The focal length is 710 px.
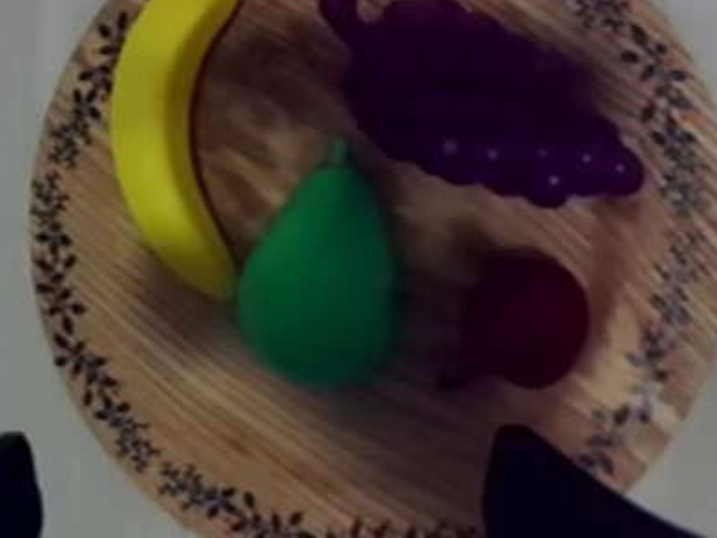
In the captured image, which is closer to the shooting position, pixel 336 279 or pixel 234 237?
pixel 336 279

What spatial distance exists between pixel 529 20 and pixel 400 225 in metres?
0.097

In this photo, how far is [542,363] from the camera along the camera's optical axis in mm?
243

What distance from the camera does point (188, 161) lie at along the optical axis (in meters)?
0.280

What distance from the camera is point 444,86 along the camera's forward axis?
230 mm

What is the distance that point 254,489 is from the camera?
0.300m

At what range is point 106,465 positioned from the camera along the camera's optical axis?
32.1cm

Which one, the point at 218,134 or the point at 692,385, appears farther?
the point at 218,134

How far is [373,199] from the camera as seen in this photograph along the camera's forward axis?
0.862 ft

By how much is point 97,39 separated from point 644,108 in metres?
0.234

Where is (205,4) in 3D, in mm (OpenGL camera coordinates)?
(-59, 105, -261)

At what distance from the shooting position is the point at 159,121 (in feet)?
0.872

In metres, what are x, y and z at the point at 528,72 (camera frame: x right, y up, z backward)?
(0.058, 0.066, -0.228)

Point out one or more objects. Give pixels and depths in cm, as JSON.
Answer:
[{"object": "board", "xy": [387, 451], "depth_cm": 29.0}, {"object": "pear", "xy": [318, 289], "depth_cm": 24.0}]

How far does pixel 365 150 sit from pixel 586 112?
9.2 cm

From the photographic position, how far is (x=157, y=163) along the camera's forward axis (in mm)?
267

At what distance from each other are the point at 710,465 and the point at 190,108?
27.1 cm

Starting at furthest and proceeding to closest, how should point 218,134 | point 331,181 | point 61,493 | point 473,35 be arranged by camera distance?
point 61,493, point 218,134, point 331,181, point 473,35
